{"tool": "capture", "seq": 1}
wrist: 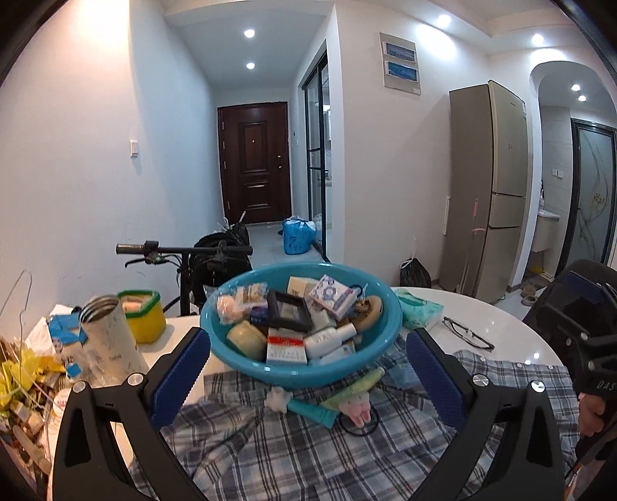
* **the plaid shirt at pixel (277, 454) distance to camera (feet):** 0.7
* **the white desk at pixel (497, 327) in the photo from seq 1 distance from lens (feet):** 1.3
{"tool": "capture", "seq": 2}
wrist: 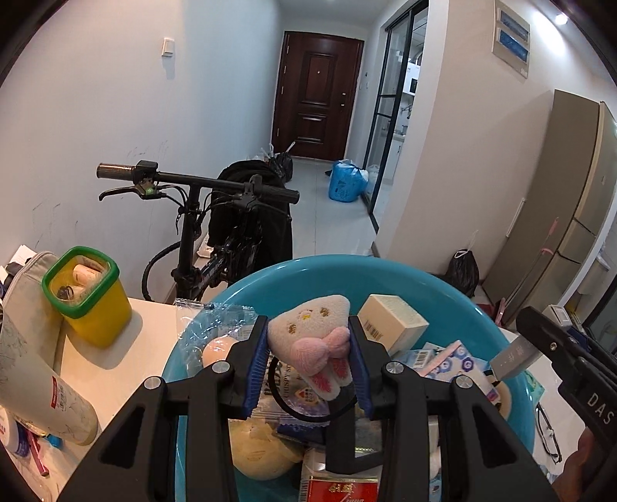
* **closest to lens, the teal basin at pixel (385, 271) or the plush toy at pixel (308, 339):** plush toy
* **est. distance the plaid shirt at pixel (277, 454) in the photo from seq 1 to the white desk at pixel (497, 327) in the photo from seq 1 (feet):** 1.7
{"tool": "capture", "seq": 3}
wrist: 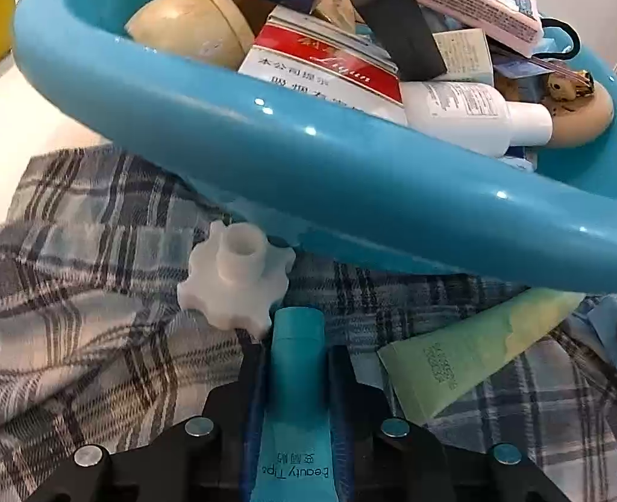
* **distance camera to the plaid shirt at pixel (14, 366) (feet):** 0.3
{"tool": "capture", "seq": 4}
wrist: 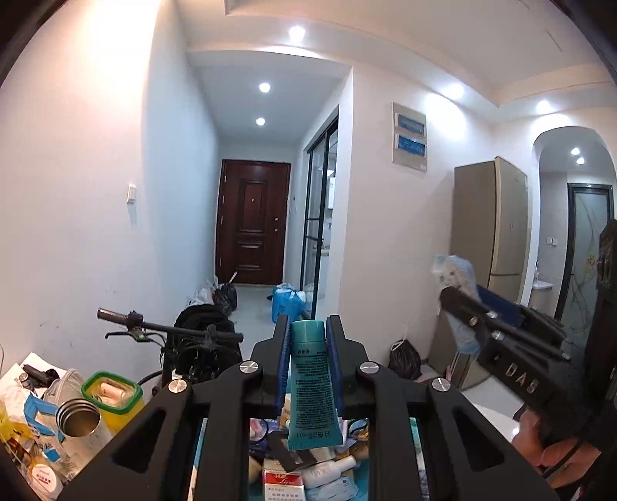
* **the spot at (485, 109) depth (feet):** 4.7
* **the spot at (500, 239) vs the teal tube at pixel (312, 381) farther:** spot at (500, 239)
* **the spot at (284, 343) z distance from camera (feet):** 0.3
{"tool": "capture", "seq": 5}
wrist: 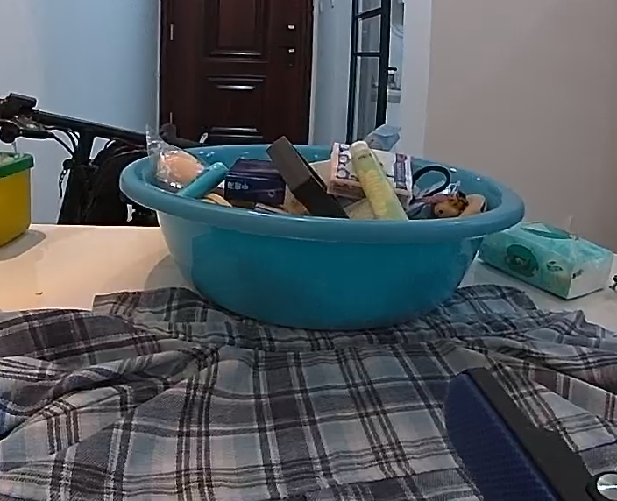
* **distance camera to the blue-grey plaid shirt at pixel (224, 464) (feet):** 0.8
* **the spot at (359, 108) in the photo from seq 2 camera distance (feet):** 9.0
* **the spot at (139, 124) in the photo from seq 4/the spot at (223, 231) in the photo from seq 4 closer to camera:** spot at (139, 124) in the photo from seq 4
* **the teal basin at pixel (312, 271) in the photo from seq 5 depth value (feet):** 1.1
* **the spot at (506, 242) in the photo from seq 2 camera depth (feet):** 4.3
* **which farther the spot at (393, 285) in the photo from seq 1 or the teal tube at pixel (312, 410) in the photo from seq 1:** spot at (393, 285) in the photo from seq 1
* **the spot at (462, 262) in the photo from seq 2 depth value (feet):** 4.5
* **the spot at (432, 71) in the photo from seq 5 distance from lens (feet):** 5.1
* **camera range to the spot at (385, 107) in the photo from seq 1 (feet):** 4.3
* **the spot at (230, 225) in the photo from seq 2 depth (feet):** 3.0
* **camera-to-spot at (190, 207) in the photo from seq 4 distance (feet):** 7.0
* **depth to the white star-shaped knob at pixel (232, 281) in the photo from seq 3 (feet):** 0.4
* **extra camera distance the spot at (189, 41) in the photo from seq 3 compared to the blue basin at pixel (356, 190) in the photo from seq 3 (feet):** 0.3
